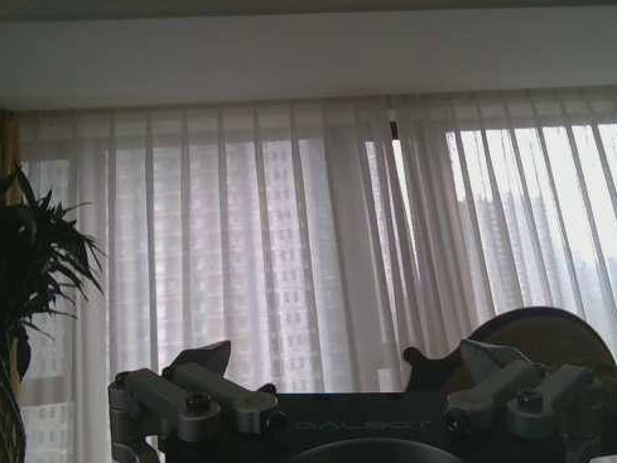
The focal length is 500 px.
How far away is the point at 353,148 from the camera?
8.834ft

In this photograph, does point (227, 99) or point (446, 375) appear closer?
point (446, 375)

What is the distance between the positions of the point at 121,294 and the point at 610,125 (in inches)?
113.31

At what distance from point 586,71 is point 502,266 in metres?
1.097

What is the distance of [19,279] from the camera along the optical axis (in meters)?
1.660

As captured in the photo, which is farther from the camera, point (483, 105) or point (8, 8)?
point (483, 105)

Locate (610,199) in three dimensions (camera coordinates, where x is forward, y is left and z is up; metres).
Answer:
(2.734, -1.702, 0.177)

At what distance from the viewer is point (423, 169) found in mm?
2719

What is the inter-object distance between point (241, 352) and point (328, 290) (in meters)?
0.518

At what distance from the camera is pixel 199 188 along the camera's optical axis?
101.32 inches

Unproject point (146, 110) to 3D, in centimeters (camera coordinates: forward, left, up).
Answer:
(264.9, 85.3, 64.1)

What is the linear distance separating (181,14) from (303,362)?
1601 mm

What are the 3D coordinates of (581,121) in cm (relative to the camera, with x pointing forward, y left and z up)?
(286.0, -160.3, 64.5)

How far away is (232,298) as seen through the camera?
8.015ft

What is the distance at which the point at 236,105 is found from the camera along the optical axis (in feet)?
8.845

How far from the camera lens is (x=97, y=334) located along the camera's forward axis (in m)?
2.377

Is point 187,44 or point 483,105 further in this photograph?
point 483,105

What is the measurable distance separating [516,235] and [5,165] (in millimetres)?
2608

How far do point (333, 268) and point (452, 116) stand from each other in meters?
1.132

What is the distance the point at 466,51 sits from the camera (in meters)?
2.253

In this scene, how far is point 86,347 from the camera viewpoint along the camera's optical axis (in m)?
2.361
